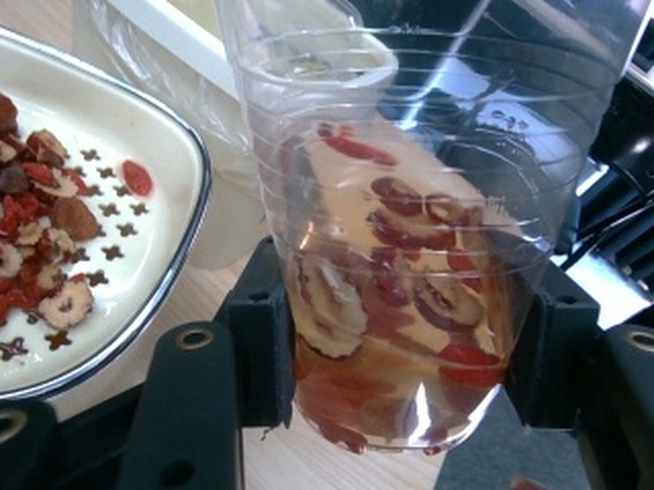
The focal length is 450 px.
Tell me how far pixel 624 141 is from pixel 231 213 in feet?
2.980

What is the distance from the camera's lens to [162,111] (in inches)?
7.37

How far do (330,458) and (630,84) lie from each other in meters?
0.949

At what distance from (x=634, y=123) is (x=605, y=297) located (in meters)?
1.234

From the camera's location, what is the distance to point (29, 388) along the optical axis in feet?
0.337

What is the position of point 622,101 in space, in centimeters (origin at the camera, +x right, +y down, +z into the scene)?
(58.7, -28.6, 85.0)

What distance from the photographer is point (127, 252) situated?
0.167 meters

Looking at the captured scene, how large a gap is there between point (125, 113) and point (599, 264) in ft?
7.527

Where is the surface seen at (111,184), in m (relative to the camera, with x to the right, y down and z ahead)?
(-0.087, -0.025, 0.184)

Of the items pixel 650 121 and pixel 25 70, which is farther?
pixel 650 121

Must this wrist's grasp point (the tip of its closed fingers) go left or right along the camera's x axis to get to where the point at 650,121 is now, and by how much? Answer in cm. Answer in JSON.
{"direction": "right", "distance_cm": 62.0}

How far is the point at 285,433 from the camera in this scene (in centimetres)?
25.6

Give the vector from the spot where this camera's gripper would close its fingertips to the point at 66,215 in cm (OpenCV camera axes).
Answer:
(-10.4, -1.7, 4.5)

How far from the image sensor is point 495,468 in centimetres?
107.6

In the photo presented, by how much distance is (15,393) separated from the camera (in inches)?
4.08

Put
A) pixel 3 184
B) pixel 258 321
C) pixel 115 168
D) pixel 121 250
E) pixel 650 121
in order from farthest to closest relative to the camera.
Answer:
pixel 650 121
pixel 115 168
pixel 121 250
pixel 3 184
pixel 258 321

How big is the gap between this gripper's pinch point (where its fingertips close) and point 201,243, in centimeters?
19.8

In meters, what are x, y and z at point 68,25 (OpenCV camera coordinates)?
(-0.235, -0.201, 0.413)

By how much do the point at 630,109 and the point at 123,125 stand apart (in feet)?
3.203

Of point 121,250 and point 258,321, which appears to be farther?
point 121,250

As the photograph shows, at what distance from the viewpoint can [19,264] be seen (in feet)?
0.464

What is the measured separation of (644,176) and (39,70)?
100.1 cm

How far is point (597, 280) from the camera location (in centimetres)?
190.7

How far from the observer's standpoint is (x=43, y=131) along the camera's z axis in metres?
0.174

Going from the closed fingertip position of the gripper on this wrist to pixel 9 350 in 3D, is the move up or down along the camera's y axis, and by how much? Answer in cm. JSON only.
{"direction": "down", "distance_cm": 2.4}

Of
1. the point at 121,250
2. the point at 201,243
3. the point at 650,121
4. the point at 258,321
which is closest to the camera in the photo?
the point at 258,321

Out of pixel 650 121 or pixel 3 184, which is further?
pixel 650 121
